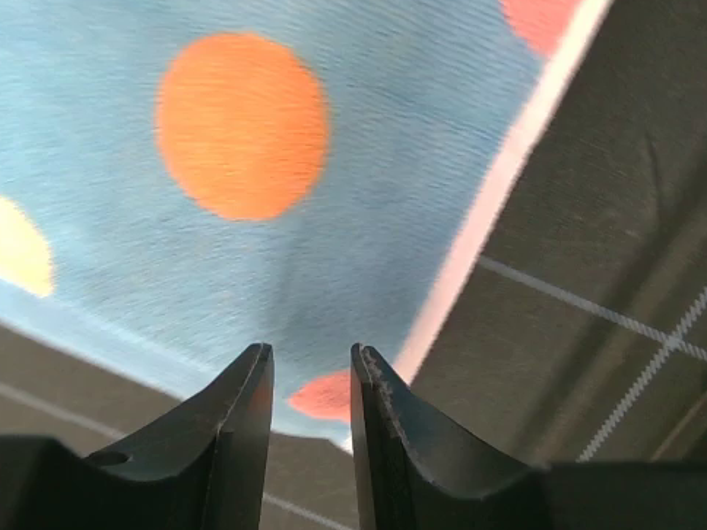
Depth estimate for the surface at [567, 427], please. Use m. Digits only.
0.175
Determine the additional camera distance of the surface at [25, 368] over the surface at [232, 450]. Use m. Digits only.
0.105
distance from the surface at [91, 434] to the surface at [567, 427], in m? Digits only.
0.159
